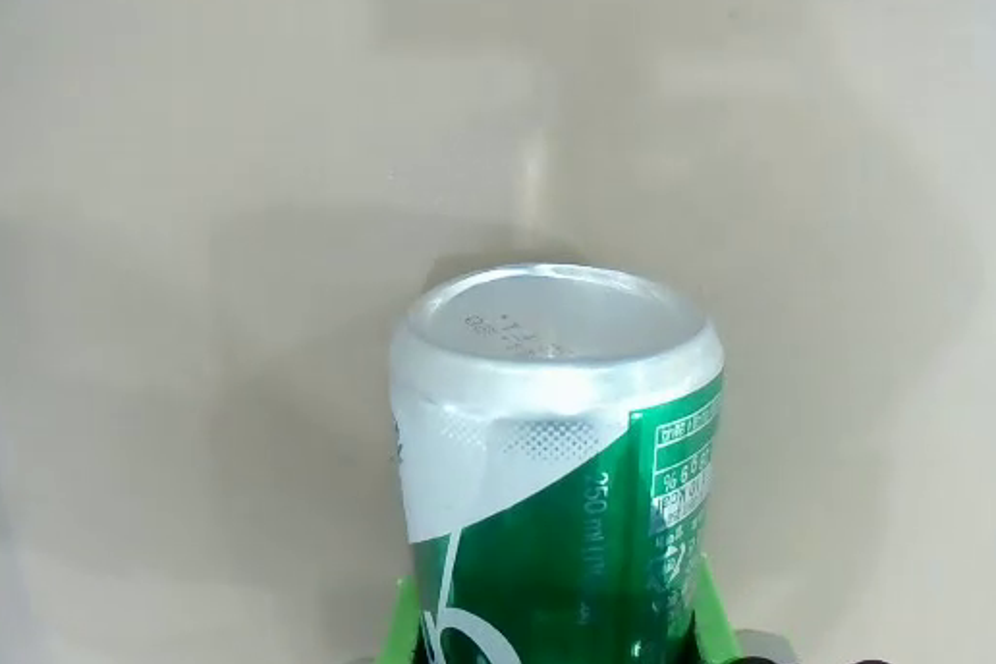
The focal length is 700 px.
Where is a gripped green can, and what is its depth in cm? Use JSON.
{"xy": [562, 578], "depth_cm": 9.7}
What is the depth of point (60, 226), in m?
0.12
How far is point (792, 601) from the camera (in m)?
0.17
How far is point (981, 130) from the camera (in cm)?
11.5
